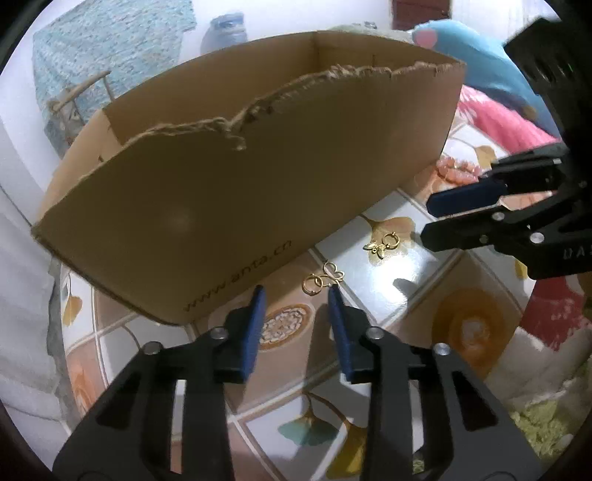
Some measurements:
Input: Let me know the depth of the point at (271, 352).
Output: approximately 11.8 centimeters
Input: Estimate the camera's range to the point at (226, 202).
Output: approximately 8.2 centimeters
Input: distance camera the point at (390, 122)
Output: approximately 10.8 centimeters
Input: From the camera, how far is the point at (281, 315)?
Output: approximately 13.1 centimeters
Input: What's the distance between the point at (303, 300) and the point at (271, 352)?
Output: approximately 3.7 centimeters
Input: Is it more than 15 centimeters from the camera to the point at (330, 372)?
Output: nope
